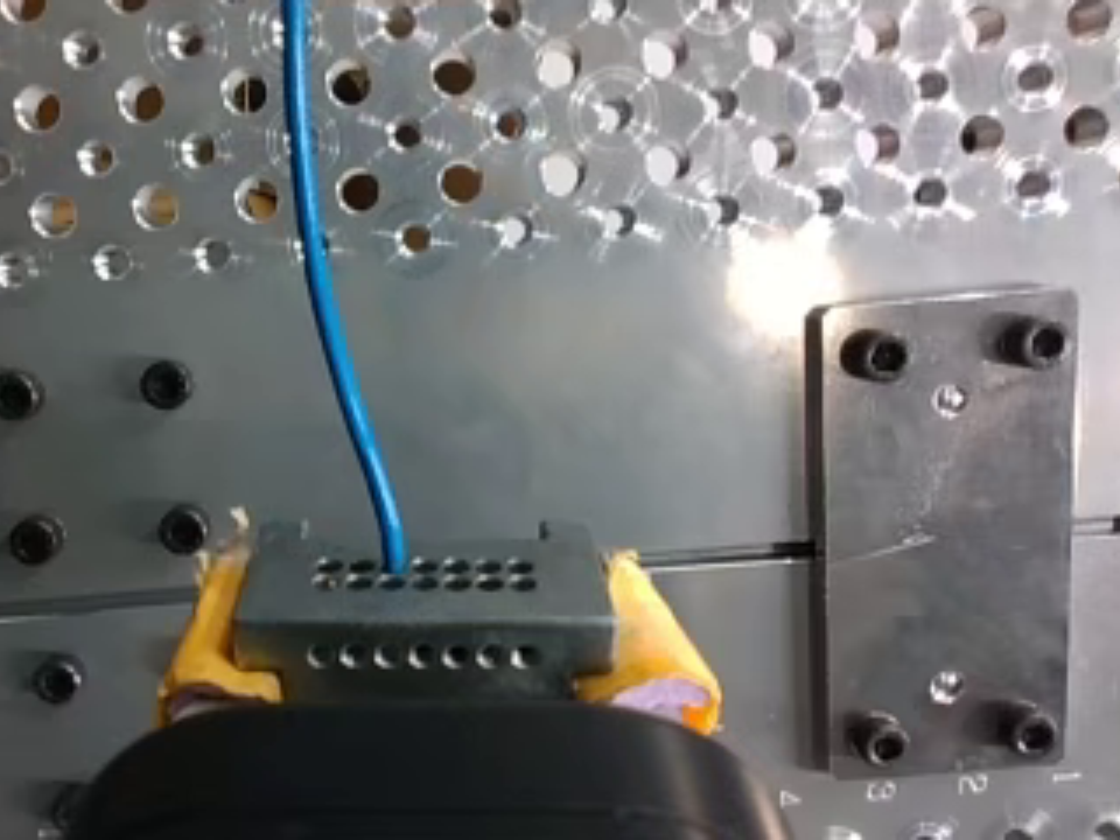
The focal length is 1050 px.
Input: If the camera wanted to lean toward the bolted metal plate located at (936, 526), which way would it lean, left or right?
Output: right
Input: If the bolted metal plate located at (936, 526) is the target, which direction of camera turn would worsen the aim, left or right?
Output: left
